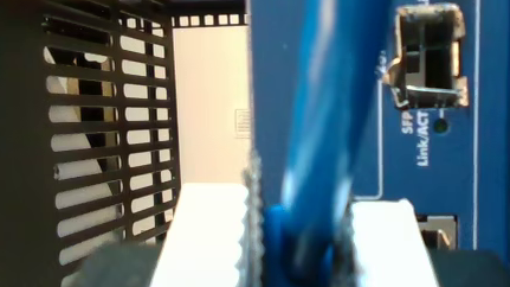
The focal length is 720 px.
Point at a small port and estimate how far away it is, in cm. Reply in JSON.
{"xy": [423, 76], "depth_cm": 12.3}
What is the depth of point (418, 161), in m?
0.13
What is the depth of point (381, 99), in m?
0.13
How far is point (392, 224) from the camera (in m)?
0.10
